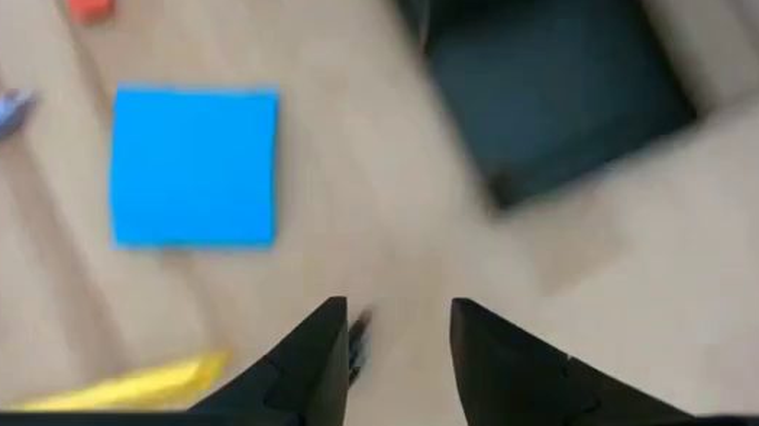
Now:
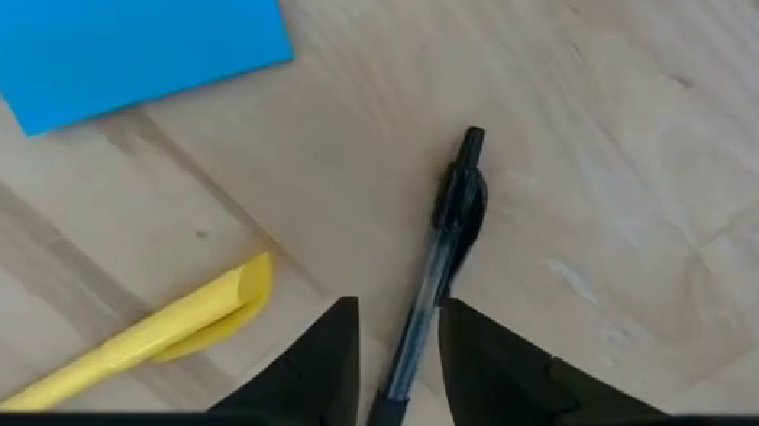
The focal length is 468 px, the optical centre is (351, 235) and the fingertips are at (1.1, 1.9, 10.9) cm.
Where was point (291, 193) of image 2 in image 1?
[252, 322]
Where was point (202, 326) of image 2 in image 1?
[164, 388]
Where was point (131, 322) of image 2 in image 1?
[116, 377]
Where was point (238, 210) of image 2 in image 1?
[216, 324]
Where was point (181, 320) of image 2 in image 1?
[151, 382]
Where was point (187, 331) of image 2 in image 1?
[153, 389]
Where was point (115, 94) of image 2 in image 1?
[172, 239]
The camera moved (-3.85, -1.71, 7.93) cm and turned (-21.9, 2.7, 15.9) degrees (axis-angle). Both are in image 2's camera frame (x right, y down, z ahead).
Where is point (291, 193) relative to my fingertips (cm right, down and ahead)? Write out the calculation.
Same point in image 1: (252, 322)
Lens distortion: small
Corrected for the turn = (252, 322) rotated by (21.9, -2.7, -15.9) degrees = (233, 170)
Shift in x = 233 - 291 = -58 px
Pixels from centre = 233 - 351 = -118 px
Depth = (focal length · move right - pixels from centre · move ahead) / shift = (468 · (-3.85) - (-118) · 7.93) / (-58) = (-1801.8 - (-935.74)) / (-58) = -866.06 / (-58) = 14.9 cm
Right of the camera = (x - centre x) · depth / focal length = (291 - 351) · 14.9 / 468 = -1.9 cm
Down from the camera = (y - centre y) · depth / focal length = (193 - 235) · 14.9 / 468 = -1.3 cm
Offset = (right, down, depth) - fingertips = (-1.9, -1.3, 14.9) - (1.1, 1.9, 10.9) = (-3.0, -3.2, 4.0) cm
Between the fingers? no
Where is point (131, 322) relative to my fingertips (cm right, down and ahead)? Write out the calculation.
Same point in image 1: (116, 377)
Lens distortion: small
Corrected for the turn = (116, 377) rotated by (21.9, -2.7, -15.9) degrees = (126, 256)
Shift in y = 256 - 322 = -66 px
Pixels from centre = 256 - 235 = 21 px
Depth = (focal length · move down - pixels from centre · move ahead) / shift = (468 · (-1.71) - 21 · 7.93) / (-66) = (-800.28 - 166.53) / (-66) = -966.81 / (-66) = 14.6 cm
Right of the camera = (x - centre x) · depth / focal length = (131 - 351) · 14.6 / 468 = -6.9 cm
Down from the camera = (y - centre y) · depth / focal length = (322 - 235) · 14.6 / 468 = 2.7 cm
Offset = (right, down, depth) - fingertips = (-6.9, 2.7, 14.6) - (1.1, 1.9, 10.9) = (-8.0, 0.8, 3.7) cm
Between the fingers? no
